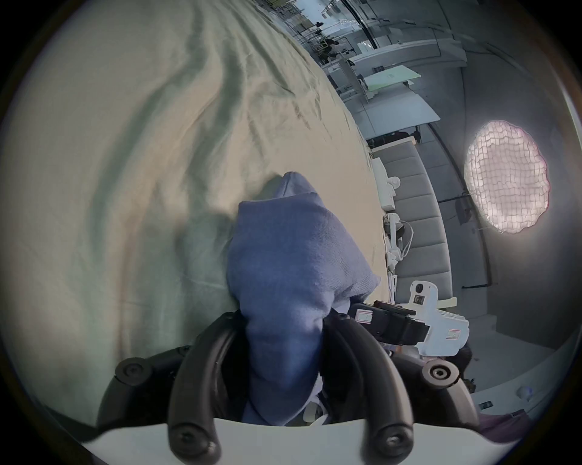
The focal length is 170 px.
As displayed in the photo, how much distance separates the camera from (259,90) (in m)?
0.155

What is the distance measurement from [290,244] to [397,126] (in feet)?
10.593

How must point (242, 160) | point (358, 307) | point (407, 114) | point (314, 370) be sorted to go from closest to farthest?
point (314, 370) → point (242, 160) → point (358, 307) → point (407, 114)

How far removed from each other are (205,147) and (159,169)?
3.7 cm

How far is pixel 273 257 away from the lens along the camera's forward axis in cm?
9.6

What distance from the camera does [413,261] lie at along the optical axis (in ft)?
2.674

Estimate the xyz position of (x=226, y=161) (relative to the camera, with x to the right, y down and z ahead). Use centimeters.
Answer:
(-4.6, -5.1, 11.0)

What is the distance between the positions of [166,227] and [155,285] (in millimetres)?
30

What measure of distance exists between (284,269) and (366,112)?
3.913 m

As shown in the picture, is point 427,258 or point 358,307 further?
point 427,258

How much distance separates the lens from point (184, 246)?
80 millimetres

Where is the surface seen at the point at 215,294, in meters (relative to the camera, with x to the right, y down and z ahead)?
(-0.044, 0.036, 0.091)

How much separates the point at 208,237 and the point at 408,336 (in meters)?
0.251

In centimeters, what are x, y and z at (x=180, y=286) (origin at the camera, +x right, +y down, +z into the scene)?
(-5.7, 2.8, 7.5)

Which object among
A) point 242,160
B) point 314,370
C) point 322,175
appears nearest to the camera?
point 314,370

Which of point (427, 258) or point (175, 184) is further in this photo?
point (427, 258)

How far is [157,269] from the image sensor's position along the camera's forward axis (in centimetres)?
6.6

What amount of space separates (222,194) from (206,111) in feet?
0.228

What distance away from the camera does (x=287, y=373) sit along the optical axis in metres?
0.068

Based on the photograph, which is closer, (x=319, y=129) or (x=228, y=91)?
(x=228, y=91)

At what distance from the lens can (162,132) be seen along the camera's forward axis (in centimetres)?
7.2

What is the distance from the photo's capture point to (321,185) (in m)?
0.237

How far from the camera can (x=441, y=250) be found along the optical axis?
0.724 metres
